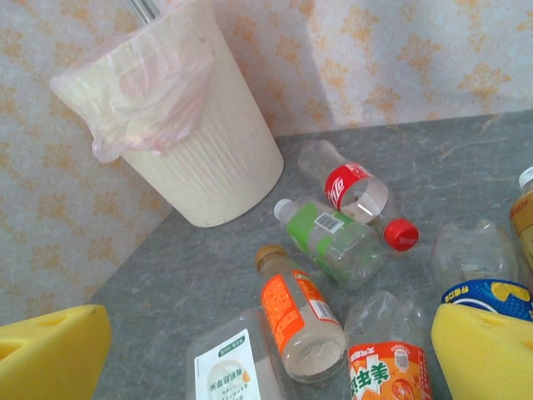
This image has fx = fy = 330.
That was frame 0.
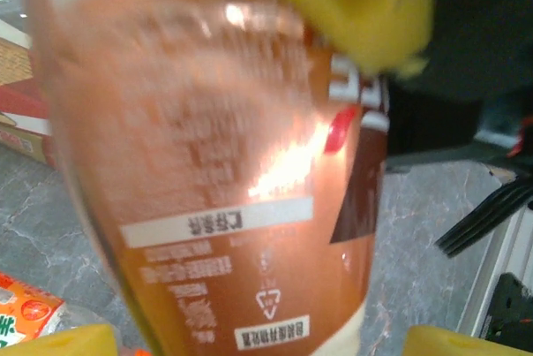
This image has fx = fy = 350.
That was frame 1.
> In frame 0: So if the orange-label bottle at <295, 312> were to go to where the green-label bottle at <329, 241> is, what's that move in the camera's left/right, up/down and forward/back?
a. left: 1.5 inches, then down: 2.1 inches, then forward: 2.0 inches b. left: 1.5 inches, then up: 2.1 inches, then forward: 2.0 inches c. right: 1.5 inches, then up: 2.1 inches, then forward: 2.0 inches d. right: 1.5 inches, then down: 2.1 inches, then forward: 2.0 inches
c
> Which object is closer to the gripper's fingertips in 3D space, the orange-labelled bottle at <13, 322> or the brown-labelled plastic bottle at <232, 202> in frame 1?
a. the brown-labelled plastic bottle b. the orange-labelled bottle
a
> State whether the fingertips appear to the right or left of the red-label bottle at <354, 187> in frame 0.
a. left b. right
a
